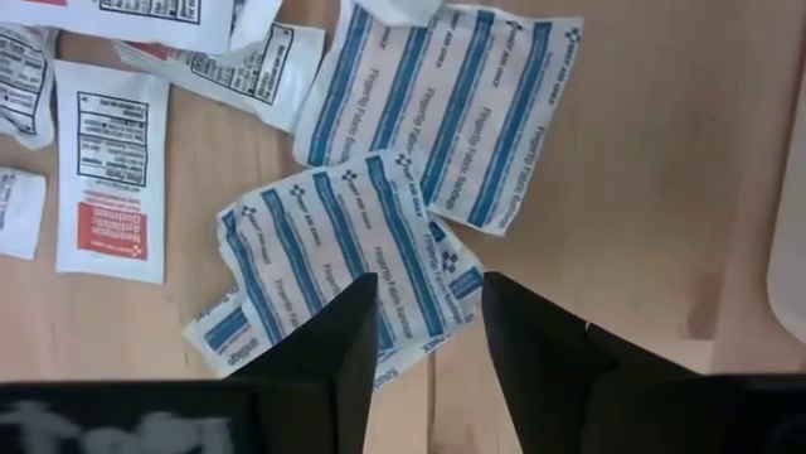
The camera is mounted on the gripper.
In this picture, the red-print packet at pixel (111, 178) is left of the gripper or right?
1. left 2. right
1
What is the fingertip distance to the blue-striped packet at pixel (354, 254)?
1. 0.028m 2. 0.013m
1
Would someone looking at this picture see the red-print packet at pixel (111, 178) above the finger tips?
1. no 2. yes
2
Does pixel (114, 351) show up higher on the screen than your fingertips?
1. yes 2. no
2
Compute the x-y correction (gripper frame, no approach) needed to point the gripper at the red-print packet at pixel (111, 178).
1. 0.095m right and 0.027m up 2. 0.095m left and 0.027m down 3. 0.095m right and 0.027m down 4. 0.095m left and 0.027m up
4
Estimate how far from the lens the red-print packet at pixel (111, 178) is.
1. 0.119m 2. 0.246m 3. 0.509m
1
